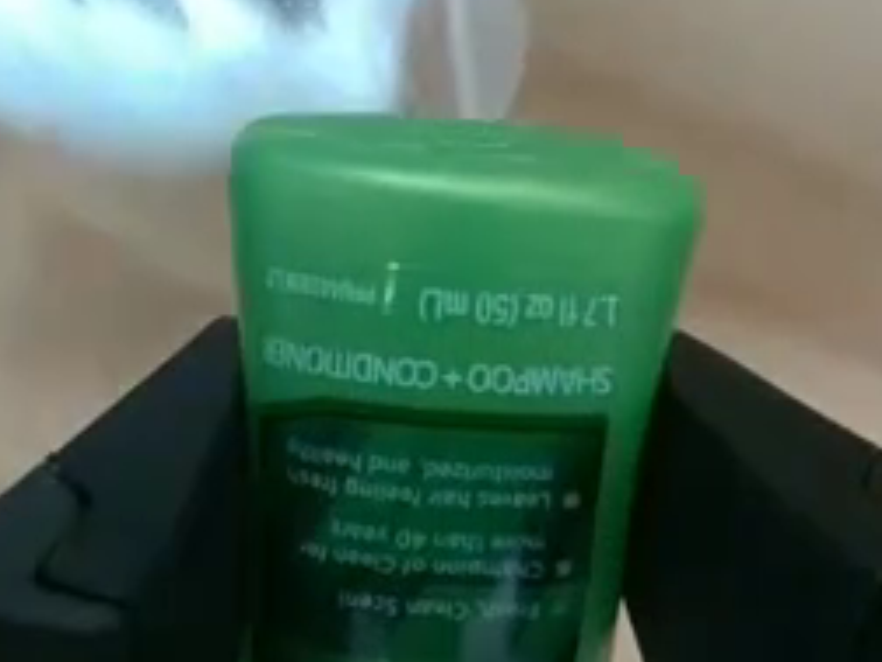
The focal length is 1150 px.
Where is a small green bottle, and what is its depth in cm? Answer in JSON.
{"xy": [449, 474], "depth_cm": 7.7}
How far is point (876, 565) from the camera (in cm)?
6.3
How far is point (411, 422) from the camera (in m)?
0.078
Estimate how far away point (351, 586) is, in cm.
7.9
